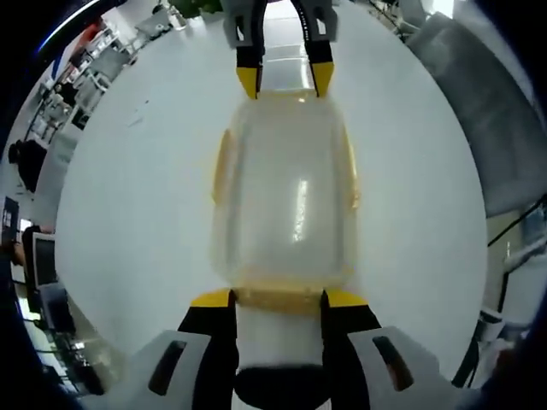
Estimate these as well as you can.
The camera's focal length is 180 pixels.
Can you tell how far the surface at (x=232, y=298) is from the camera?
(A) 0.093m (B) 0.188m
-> A
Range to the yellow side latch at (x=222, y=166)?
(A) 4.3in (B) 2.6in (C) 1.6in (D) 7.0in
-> D
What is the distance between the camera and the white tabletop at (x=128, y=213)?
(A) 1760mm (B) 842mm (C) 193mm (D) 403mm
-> C
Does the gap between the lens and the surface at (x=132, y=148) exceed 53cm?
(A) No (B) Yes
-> A
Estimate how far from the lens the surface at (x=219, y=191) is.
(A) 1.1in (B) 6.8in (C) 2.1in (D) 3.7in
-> B
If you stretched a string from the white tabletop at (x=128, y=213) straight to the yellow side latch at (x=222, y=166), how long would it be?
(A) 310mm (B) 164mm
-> B
